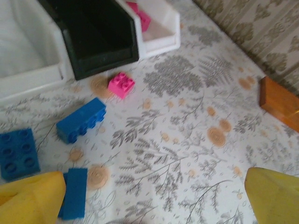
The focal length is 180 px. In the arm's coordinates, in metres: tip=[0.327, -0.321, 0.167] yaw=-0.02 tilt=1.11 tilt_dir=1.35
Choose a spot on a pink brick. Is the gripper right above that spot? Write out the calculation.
Pink brick: at (120, 84)
Where the gripper would land: (105, 213)
Gap right in the picture: about -0.006 m (as if seen from straight overhead; perspective puts the point's pixel right of the landing spot)
Gap up in the picture: about 0.177 m
Picture right, in the arm's axes = (cos(yaw), sin(yaw)) = (cos(-0.02), sin(-0.02)) = (1.000, -0.020)
Picture up, in the arm's axes = (-sin(yaw), cos(yaw)) = (0.020, 1.000)
Move = gap right * picture right + gap up * picture up = -0.006 * (1.000, -0.020) + 0.177 * (0.020, 1.000) = (-0.002, 0.177) m
Goal = tip + move = (0.327, -0.321) + (-0.002, 0.177) = (0.325, -0.144) m
Length of the move = sqrt((-0.002)^2 + 0.177^2) = 0.177 m
Lined up (within 0.02 m)? 0.177 >= 0.02, so no
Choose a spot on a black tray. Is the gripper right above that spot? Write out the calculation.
Black tray: at (98, 37)
Where the gripper would land: (105, 213)
Gap right in the picture: about -0.058 m
Gap up in the picture: about 0.295 m
Picture right, in the arm's axes = (cos(yaw), sin(yaw)) = (cos(-0.02), sin(-0.02)) = (1.000, -0.020)
Picture up, in the arm's axes = (-sin(yaw), cos(yaw)) = (0.020, 1.000)
Move = gap right * picture right + gap up * picture up = -0.058 * (1.000, -0.020) + 0.295 * (0.020, 1.000) = (-0.052, 0.296) m
Goal = tip + move = (0.327, -0.321) + (-0.052, 0.296) = (0.275, -0.025) m
Length of the move = sqrt((-0.052)^2 + 0.296^2) = 0.301 m
Lined up (within 0.02 m)? 0.301 >= 0.02, so no
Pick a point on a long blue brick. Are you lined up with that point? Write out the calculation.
Long blue brick: at (82, 120)
Where the gripper would land: (105, 213)
Gap right in the picture: about -0.047 m
Gap up in the picture: about 0.095 m
Picture right, in the arm's axes = (cos(yaw), sin(yaw)) = (cos(-0.02), sin(-0.02)) = (1.000, -0.020)
Picture up, in the arm's axes = (-sin(yaw), cos(yaw)) = (0.020, 1.000)
Move = gap right * picture right + gap up * picture up = -0.047 * (1.000, -0.020) + 0.095 * (0.020, 1.000) = (-0.045, 0.096) m
Goal = tip + move = (0.327, -0.321) + (-0.045, 0.096) = (0.282, -0.225) m
Length of the move = sqrt((-0.045)^2 + 0.096^2) = 0.106 m
Lined up (within 0.02 m)? 0.106 >= 0.02, so no
